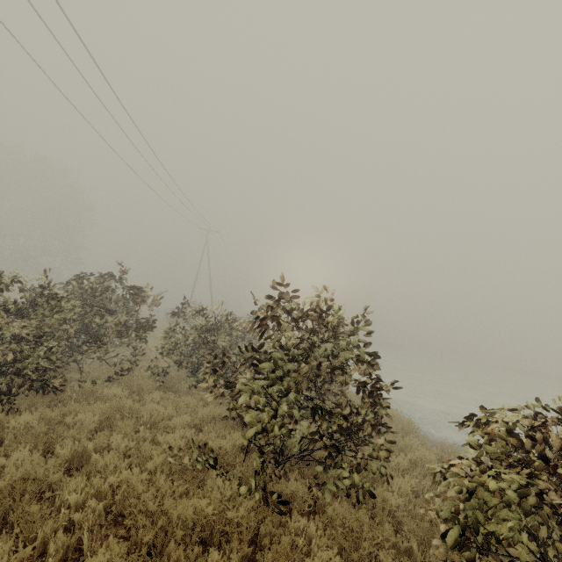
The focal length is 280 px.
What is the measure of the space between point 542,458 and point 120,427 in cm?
665

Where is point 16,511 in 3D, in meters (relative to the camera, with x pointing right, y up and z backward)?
(-3.26, -2.84, -3.46)

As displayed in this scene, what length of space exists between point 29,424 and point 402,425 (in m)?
9.06

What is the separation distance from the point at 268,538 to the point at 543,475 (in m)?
3.53

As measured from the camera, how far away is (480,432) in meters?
3.37

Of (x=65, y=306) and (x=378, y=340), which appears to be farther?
(x=378, y=340)

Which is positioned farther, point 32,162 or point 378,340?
point 378,340

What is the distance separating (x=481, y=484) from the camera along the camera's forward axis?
109 inches

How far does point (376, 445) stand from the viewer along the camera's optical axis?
15.0ft

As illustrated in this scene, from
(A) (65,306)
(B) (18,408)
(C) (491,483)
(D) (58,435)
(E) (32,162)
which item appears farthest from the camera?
(E) (32,162)

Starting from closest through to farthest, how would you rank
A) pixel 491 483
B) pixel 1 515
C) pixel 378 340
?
1. pixel 491 483
2. pixel 1 515
3. pixel 378 340

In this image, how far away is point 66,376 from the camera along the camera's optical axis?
8211 millimetres

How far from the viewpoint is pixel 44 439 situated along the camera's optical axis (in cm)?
490

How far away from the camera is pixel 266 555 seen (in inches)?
141

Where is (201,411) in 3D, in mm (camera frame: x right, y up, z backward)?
(-2012, -3301, -7113)

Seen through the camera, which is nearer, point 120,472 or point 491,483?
point 491,483

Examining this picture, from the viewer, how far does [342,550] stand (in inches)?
152

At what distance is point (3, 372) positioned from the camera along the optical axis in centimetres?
598

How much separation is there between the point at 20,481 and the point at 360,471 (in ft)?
15.8
